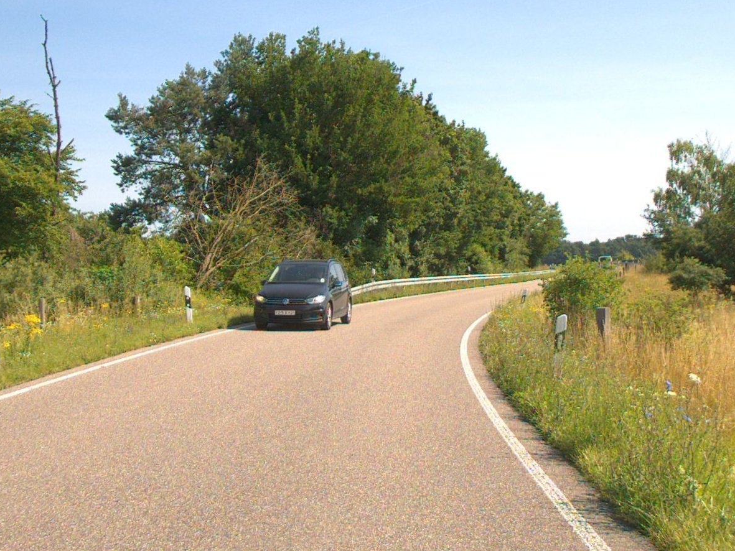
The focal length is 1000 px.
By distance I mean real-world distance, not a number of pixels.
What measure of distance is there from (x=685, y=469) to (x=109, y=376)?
29.8 feet

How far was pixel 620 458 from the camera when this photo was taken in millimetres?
7176

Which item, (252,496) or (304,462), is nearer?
(252,496)

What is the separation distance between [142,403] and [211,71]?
43.4 metres

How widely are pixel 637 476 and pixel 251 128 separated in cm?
4377

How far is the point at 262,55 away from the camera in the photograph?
53.1m

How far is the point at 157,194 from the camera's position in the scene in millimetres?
47987

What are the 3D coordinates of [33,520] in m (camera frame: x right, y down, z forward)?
(-1.96, 1.36, 5.85)

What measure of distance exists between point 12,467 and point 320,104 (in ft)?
139

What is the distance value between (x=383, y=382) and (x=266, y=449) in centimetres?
511

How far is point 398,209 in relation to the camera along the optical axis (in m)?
50.0

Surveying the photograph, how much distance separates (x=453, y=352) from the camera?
18.0 metres

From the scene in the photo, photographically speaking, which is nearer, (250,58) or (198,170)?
(198,170)

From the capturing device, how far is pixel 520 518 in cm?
615

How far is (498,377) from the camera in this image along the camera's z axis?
1383cm

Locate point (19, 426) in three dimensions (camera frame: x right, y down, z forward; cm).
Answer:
(-321, 132, 921)

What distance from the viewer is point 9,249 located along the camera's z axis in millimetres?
27905

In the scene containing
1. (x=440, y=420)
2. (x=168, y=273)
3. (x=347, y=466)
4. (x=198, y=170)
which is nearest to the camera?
(x=347, y=466)

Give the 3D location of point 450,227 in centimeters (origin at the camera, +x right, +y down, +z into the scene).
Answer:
(578, -318, 7008)

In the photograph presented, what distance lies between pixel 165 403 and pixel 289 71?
39207mm

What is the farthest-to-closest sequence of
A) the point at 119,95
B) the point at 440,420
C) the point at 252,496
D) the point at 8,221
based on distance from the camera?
the point at 119,95 > the point at 8,221 > the point at 440,420 > the point at 252,496

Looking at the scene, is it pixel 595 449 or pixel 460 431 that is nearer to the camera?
pixel 595 449

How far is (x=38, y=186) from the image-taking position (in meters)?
27.8
